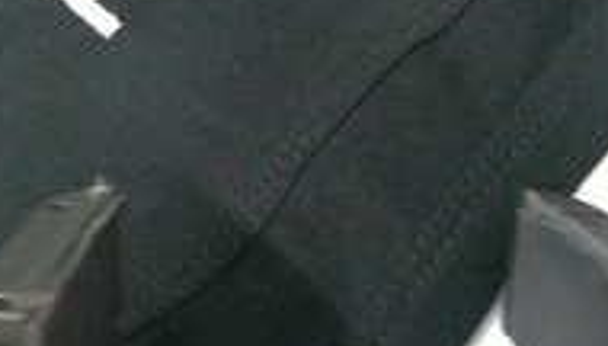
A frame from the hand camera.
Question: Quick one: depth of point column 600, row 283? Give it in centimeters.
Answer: Approximately 7.2 cm.

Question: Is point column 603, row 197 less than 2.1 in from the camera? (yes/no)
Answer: no

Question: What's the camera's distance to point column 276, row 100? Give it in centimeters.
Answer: Roughly 12.4 cm.

